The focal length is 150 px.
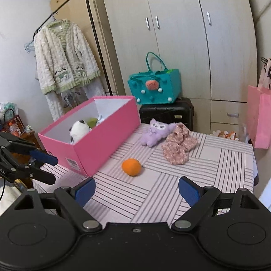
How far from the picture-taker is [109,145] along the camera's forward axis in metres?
0.434

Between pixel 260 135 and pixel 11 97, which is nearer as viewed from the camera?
pixel 260 135

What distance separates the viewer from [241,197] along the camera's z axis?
0.215 ft

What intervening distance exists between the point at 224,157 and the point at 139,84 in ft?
2.559

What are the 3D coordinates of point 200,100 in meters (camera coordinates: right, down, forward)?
(0.478, -0.259, 1.061)

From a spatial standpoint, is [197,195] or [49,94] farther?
[49,94]

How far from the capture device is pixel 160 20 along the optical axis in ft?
2.777

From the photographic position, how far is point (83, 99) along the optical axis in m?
1.659

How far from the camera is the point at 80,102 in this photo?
67.76 inches

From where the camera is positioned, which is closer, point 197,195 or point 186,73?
point 197,195

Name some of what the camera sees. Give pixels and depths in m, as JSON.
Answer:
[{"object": "sponge", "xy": [131, 166], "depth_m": 0.351}, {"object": "box", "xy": [100, 145], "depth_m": 0.403}]

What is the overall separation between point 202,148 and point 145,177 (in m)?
0.175

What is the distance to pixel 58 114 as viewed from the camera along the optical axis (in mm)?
1225

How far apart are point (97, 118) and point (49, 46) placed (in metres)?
0.890

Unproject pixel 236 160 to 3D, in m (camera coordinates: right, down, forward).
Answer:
(0.258, 0.059, 0.337)

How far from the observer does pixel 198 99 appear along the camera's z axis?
1.062 meters

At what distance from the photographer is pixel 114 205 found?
30.1cm

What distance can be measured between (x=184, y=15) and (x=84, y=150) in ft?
3.352
